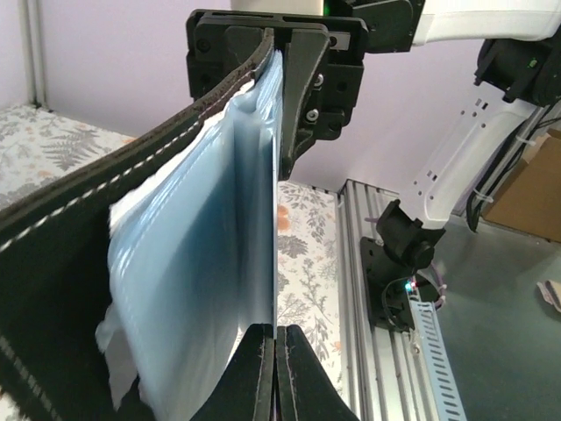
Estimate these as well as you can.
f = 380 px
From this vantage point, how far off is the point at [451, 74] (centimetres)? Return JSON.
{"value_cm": 75.1}
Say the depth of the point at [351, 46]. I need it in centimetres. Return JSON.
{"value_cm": 21.9}
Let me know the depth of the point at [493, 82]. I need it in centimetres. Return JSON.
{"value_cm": 44.6}
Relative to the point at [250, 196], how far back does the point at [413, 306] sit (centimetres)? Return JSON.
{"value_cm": 51.2}
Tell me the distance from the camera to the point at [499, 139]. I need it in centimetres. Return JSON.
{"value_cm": 46.6}
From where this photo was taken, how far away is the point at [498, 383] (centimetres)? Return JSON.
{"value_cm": 54.8}
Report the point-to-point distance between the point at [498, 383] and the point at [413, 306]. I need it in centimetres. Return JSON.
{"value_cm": 15.2}
